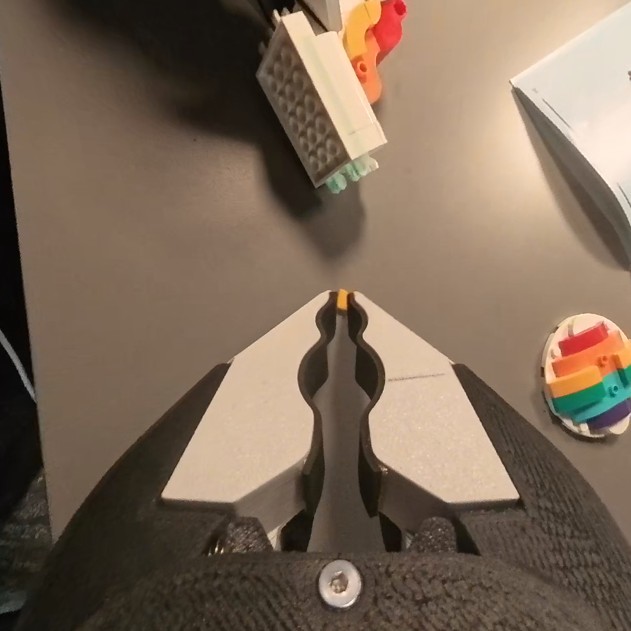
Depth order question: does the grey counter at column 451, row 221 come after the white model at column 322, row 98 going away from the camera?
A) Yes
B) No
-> A
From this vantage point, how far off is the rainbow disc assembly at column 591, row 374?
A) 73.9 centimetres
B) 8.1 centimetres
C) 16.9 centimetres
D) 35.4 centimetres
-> C
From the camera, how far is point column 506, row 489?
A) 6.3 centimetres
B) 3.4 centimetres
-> A
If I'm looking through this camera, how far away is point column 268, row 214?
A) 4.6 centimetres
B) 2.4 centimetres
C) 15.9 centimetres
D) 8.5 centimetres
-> C
